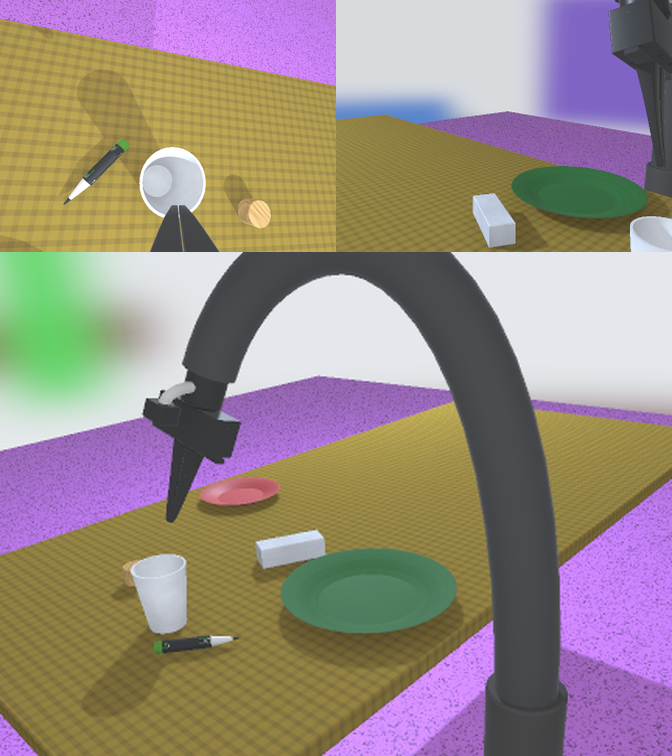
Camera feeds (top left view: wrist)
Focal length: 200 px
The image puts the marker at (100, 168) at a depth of 27 cm.
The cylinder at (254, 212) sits 30 cm from the camera.
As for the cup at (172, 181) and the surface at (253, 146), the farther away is the surface at (253, 146).
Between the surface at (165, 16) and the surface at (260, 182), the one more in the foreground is the surface at (260, 182).
